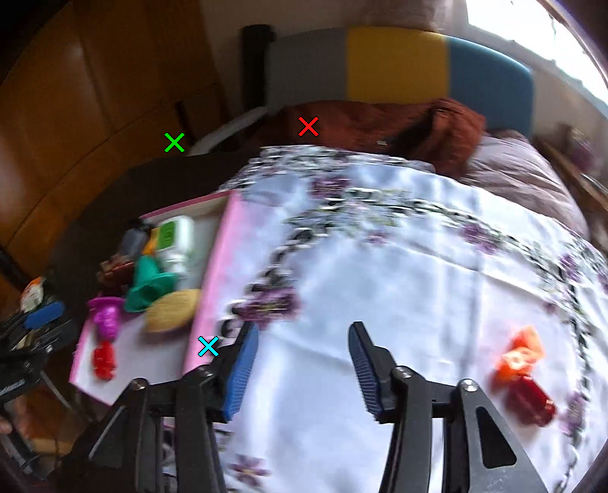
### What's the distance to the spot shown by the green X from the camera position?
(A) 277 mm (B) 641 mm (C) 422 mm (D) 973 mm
D

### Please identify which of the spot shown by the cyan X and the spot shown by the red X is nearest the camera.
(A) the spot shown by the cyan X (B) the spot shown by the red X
A

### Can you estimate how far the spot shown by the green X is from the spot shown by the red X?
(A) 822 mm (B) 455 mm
A

